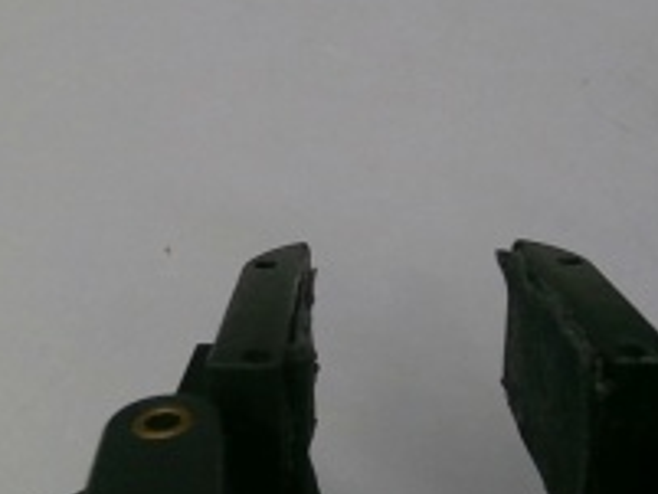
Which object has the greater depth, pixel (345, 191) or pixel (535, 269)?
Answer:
Pixel (345, 191).
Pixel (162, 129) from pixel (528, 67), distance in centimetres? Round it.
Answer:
About 11 centimetres.
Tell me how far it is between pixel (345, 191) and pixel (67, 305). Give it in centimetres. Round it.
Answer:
About 8 centimetres.
